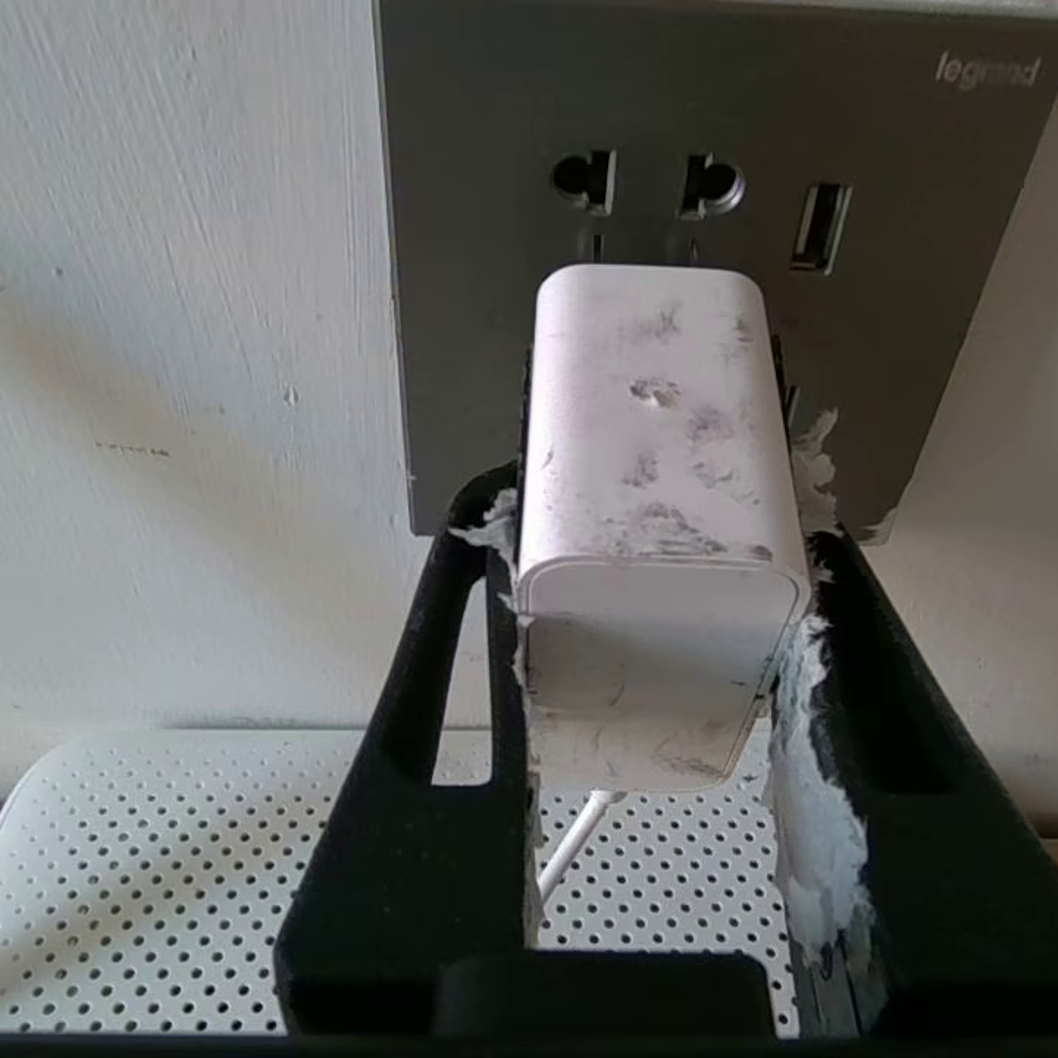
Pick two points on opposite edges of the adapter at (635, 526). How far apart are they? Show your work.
Actual span ≈ 2.9 cm
Edges: (515, 539), (796, 509)
Span in pixels = √((796 - 515)² + (539 - 509)²) = 283 px
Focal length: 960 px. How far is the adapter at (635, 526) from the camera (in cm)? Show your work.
Depth = focal length · actual span / span in pixels = 960 · 2.9 / 283 = 9.8 cm
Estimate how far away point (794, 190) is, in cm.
13.1
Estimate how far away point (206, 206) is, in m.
0.142
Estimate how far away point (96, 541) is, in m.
0.187
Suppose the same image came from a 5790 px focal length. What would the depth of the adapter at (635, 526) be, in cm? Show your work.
Depth = focal length · actual span / span in pixels = 5790 · 2.9 / 283 = 59.3 cm
